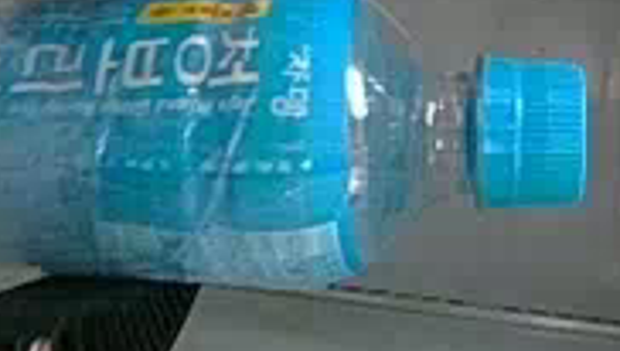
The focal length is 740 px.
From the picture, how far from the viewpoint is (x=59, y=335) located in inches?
5.48

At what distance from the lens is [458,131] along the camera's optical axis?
15.7 cm

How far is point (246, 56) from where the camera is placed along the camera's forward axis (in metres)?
0.143

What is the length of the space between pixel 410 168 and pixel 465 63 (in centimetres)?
26.6

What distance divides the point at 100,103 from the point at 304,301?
257 mm

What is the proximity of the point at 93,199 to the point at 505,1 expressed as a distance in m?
0.304

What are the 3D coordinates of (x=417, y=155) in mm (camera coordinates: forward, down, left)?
(158, -4, -23)

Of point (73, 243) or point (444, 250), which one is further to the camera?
point (444, 250)

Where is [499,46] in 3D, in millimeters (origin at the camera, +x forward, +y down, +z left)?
(401, -73, -106)

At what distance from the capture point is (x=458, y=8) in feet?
1.330

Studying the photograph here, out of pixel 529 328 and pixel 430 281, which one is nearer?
pixel 529 328

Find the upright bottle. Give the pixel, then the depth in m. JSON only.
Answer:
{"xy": [243, 141], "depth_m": 0.142}

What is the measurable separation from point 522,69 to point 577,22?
267 mm

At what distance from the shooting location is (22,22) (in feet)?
0.535

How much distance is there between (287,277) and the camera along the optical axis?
6.06 inches

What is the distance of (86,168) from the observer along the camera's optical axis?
0.151 m

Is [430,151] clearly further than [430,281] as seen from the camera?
No

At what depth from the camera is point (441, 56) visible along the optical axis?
1.346 ft
